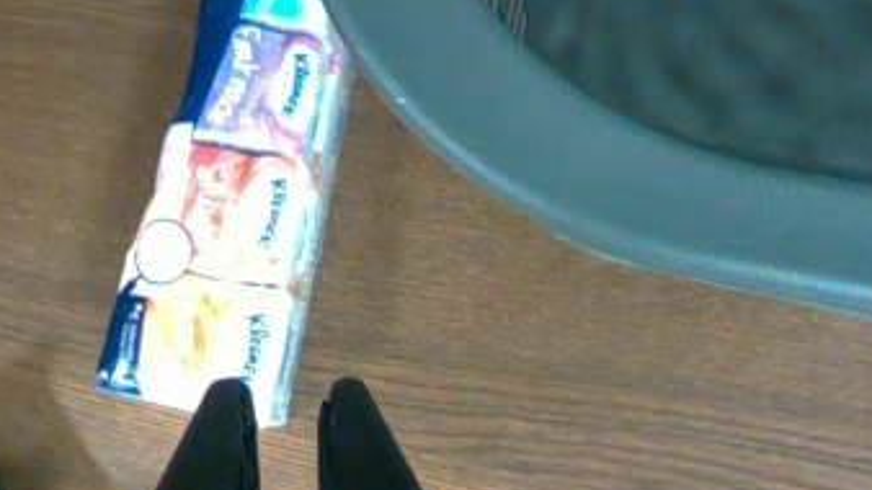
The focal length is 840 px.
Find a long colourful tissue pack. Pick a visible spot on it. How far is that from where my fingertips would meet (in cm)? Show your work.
Where the fingertips would meet: at (316, 425), depth ≈ 9.5 cm
Long colourful tissue pack: at (228, 241), depth ≈ 34.1 cm
Forward = object depth - fingertip depth = 34.1 - 9.5 = 24.6 cm
Right of the fingertips ≈ -3.8 cm
Down from the fingertips ≈ 1.2 cm
Straight-line distance = sqrt(forward^2 + right^2 + down^2) = sqrt(24.6^2 + (-3.8)^2 + 1.2^2) = 24.9 cm
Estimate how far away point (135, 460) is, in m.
0.379
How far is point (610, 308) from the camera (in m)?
0.365
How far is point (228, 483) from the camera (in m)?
0.070
